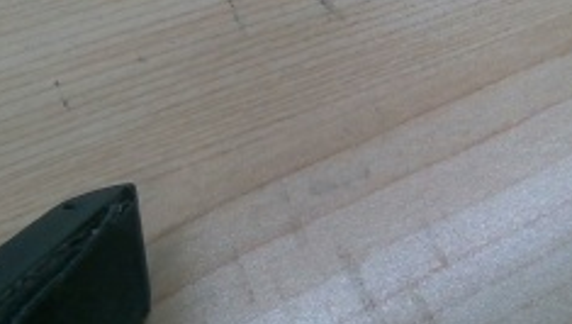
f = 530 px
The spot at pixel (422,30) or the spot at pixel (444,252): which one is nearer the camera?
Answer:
The spot at pixel (444,252)
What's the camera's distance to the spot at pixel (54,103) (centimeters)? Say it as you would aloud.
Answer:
Twelve centimetres
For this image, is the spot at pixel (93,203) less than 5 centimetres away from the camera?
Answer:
No
